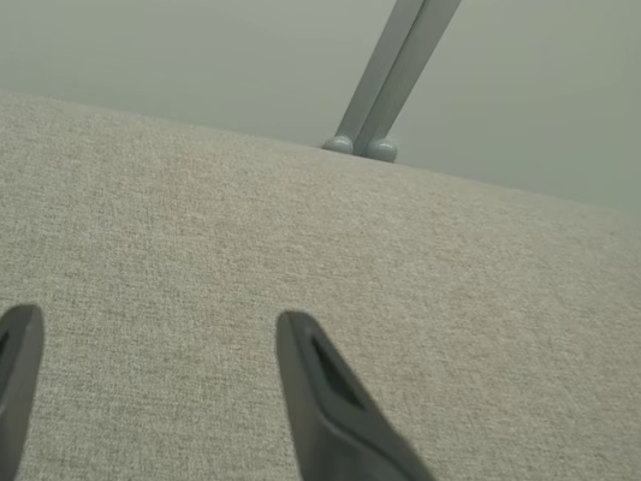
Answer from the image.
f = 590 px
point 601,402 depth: 294 mm
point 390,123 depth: 765 mm
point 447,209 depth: 389 mm
